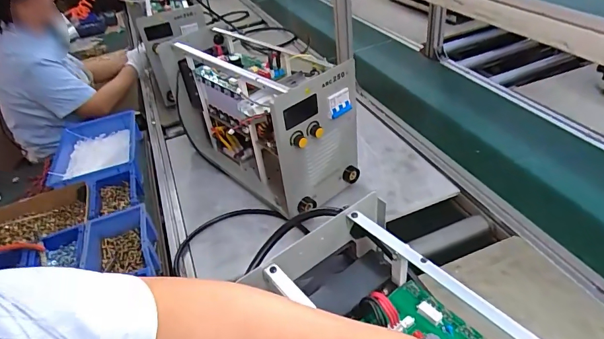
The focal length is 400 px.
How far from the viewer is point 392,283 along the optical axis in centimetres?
44.1

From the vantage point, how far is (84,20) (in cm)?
210.9

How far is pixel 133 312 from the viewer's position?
0.962 ft

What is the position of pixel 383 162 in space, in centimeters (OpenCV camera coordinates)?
(20.1, -1.7, 99.6)

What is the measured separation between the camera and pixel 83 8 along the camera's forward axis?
6.989 feet

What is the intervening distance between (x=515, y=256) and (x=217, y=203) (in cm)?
63.1

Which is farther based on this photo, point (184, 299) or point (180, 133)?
point (180, 133)

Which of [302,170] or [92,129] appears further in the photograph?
[92,129]

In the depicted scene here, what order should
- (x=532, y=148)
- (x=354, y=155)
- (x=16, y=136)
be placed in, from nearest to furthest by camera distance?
(x=354, y=155), (x=532, y=148), (x=16, y=136)

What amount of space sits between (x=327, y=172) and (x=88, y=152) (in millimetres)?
695

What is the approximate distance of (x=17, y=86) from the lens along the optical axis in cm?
118.7

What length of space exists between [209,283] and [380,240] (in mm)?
183

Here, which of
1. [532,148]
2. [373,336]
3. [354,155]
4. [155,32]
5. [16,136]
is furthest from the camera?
[16,136]

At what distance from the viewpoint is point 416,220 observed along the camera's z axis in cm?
86.0

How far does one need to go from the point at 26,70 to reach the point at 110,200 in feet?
1.951

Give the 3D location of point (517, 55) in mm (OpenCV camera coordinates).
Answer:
(728, -386, 1380)

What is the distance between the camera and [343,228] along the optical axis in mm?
462

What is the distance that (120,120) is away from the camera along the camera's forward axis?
3.841 ft

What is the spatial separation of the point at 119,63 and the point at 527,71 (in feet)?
4.688

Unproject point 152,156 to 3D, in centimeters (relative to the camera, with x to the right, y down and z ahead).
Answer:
(-43.5, -3.8, 114.4)

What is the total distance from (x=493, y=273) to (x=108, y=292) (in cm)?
66.5

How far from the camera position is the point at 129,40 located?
197.8cm

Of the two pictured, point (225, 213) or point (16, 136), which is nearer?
point (225, 213)
